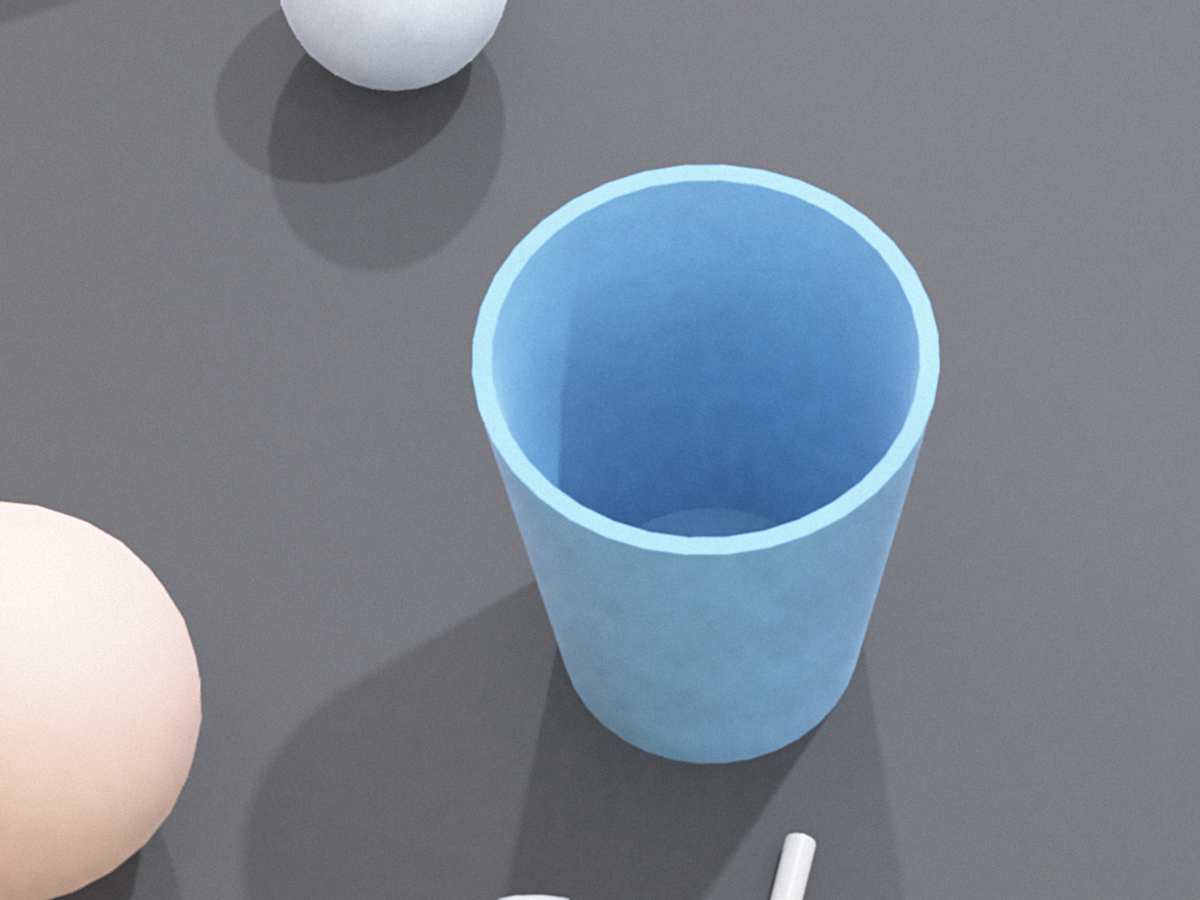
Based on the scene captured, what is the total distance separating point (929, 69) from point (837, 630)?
151mm

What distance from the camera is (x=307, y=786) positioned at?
0.843m

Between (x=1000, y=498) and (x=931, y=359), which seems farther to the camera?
(x=1000, y=498)

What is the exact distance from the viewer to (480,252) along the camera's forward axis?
90.1 centimetres

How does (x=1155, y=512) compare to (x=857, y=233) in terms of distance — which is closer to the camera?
(x=857, y=233)

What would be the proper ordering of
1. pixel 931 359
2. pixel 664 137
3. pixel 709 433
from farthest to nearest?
pixel 664 137 > pixel 709 433 > pixel 931 359

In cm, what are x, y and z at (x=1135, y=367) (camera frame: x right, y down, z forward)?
(9.6, -1.5, 88.4)

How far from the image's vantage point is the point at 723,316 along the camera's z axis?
0.827 meters

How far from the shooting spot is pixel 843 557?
30.81 inches

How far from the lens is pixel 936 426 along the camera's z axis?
87.8 cm

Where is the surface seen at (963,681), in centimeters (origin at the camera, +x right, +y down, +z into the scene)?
(6.3, 4.0, 85.0)

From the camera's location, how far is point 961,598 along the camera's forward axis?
33.83 inches

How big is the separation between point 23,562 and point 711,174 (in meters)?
0.128

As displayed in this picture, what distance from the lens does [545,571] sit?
0.803m

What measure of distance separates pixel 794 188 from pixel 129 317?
0.153m

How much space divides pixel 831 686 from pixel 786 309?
66 mm

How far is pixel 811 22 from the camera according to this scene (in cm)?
92.8

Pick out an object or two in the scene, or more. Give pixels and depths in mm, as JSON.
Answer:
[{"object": "cup", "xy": [707, 425], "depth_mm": 849}]
